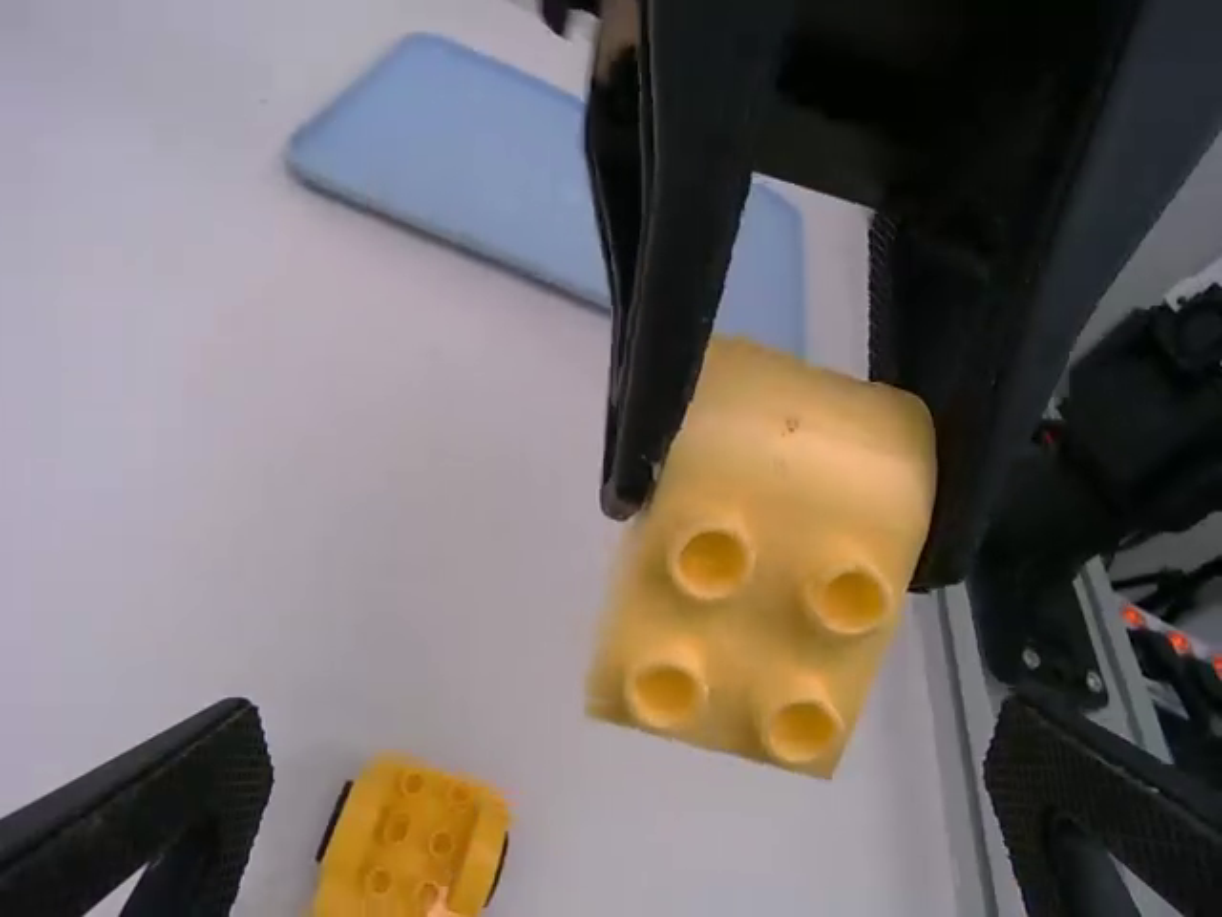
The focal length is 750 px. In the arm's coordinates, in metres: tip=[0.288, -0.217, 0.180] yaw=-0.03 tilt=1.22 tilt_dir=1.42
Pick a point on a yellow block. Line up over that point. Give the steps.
Yellow block: at (774, 554)
Spot straight below the gripper: (631, 736)
Offset right in the image ~ 0.007 m
Offset up in the image ~ 0.009 m
Image right, in the arm's axes = (cos(yaw), sin(yaw)) = (cos(-0.03), sin(-0.03)) = (1.000, -0.030)
Image up, in the arm's axes = (-sin(yaw), cos(yaw)) = (0.030, 1.000)
Move = offset right * image right + offset up * image up = 0.007 * (1.000, -0.030) + 0.009 * (0.030, 1.000) = (0.007, 0.009) m
Target = tip + move = (0.288, -0.217) + (0.007, 0.009) = (0.295, -0.208) m
Length of the move = sqrt(0.007**2 + 0.009**2) = 0.011 m
Lined up before moving (within 0.02 m)? 0.011 < 0.02, so yes
